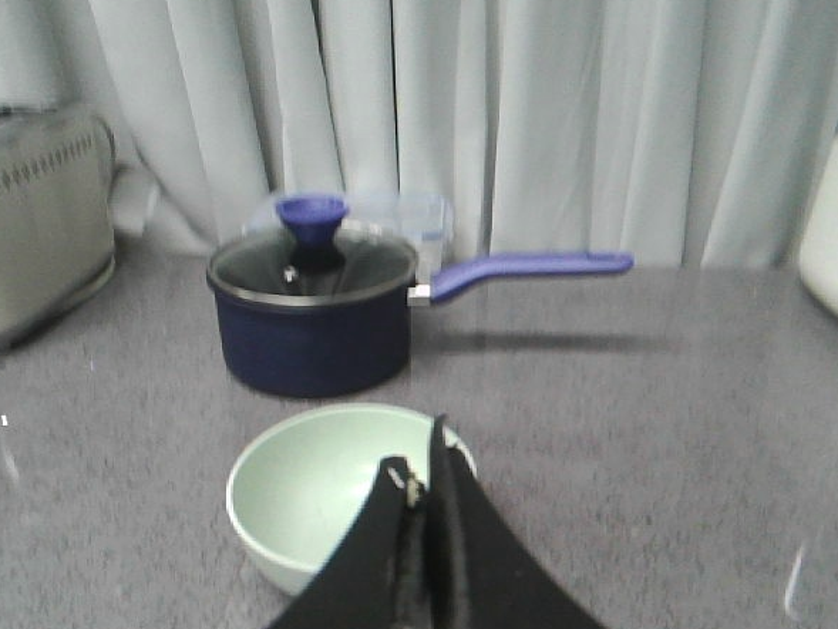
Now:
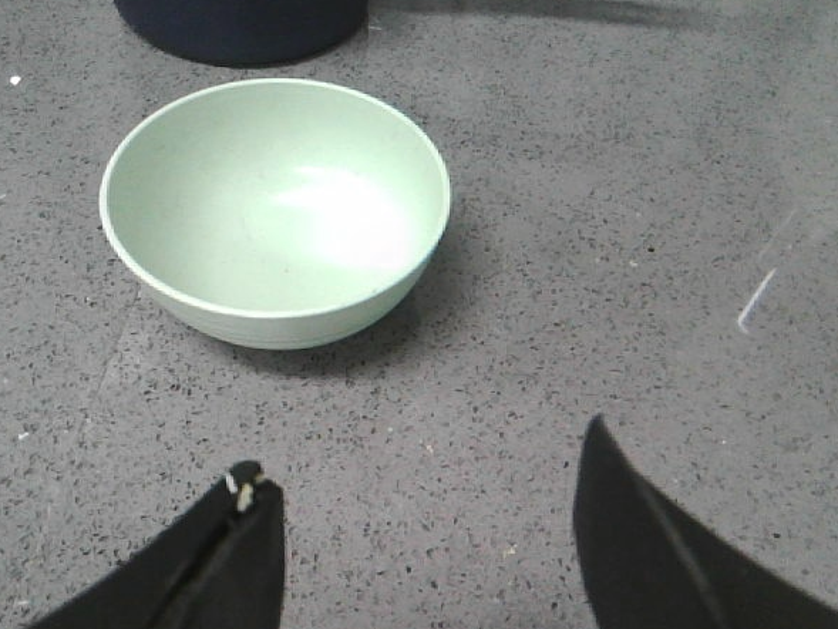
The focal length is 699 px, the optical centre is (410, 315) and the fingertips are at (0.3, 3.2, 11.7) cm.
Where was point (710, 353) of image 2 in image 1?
[707, 602]
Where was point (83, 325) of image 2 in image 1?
[198, 599]
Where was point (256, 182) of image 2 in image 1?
[331, 482]
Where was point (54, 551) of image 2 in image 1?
out of view
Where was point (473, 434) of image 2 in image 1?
out of view
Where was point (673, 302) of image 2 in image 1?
[672, 562]
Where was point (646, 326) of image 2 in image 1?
[651, 583]
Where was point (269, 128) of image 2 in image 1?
[342, 440]
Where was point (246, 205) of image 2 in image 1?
[323, 499]
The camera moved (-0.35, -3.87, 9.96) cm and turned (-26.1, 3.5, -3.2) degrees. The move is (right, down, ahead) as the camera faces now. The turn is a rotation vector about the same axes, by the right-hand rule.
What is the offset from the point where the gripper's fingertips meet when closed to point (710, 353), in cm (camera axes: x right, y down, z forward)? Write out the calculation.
In image 1: (707, 602)
Lens distortion: small
Without the rotation = (707, 602) rotated by (26.1, -3.5, 3.2) degrees = (631, 280)
Parallax in x = 631 − 710 = -79 px
Pixels from centre = 631 − 410 = 221 px
Depth = (focal length × move right − pixels from centre × move ahead) ÷ parallax = (699 × (-0.35) − 221 × 9.96) ÷ (-79) = (-244.65 − 2201.16) ÷ (-79) = -2445.81 ÷ (-79) = 31.0 cm
Right of the camera ≈ 13.1 cm
Down from the camera ≈ 1.7 cm
From the fingertips = (right, down, depth) − fingertips = (13.1, 1.7, 31.0) − (0.3, 3.2, 11.7) = (12.8, -1.5, 19.3) cm
Would the fingertips close on that exact spot? no
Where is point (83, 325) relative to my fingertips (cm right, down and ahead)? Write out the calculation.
In image 1: (198, 599)
Lens distortion: small
Without the rotation = (198, 599) rotated by (26.1, -3.5, 3.2) degrees = (160, 256)
Parallax in x = 160 − 83 = 77 px
Pixels from centre = 160 − 410 = -250 px
Depth = (focal length × move right − pixels from centre × move ahead) ÷ parallax = (699 × (-0.35) − (-250) × 9.96) ÷ 77 = (-244.65 − (-2490)) ÷ 77 = 2245.35 ÷ 77 = 29.2 cm
Right of the camera = (x − centre x) × depth ÷ focal length = (83 − 410) × 29.2 ÷ 699 = -13.7 cm
Down from the camera = (y − centre y) × depth ÷ focal length = (325 − 315) × 29.2 ÷ 699 = 0.4 cm
From the fingertips = (right, down, depth) − fingertips = (-13.7, 0.4, 29.2) − (0.3, 3.2, 11.7) = (-14.0, -2.8, 17.5) cm
Would the fingertips close on that exact spot? no
